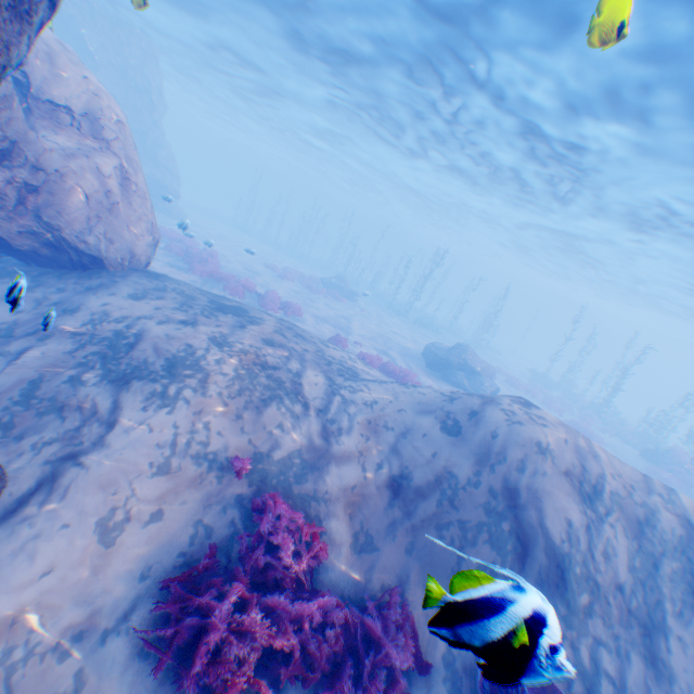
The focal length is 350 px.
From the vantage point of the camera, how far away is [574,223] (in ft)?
84.2

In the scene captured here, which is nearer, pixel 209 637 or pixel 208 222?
pixel 209 637

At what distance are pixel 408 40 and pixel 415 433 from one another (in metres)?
15.5

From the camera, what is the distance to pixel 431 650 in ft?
15.8

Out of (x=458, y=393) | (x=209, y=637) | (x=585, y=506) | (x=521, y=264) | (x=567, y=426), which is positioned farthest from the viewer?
(x=521, y=264)

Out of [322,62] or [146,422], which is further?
[322,62]

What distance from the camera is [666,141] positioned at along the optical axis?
12609mm

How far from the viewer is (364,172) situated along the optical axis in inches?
1654

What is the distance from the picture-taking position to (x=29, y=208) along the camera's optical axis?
7.55 m

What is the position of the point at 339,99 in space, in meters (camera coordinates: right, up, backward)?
(-0.46, 16.33, -22.88)

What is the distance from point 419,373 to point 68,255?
1562cm

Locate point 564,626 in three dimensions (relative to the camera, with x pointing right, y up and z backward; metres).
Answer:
(3.25, -4.17, -5.18)

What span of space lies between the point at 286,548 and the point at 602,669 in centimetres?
491

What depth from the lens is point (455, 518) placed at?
18.7 ft

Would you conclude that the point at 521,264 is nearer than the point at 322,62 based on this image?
No

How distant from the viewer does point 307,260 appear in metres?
47.9

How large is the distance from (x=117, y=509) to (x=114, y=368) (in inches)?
104

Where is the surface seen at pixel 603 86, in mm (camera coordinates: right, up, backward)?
(8436, 8578, -11414)

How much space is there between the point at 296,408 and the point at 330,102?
2534 cm

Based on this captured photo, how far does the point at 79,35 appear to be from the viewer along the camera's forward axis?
26000 mm

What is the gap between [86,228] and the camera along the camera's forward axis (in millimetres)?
8336

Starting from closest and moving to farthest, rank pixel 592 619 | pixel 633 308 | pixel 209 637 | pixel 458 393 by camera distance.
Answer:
pixel 209 637 < pixel 592 619 < pixel 458 393 < pixel 633 308

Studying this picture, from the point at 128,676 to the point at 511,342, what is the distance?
3143 inches
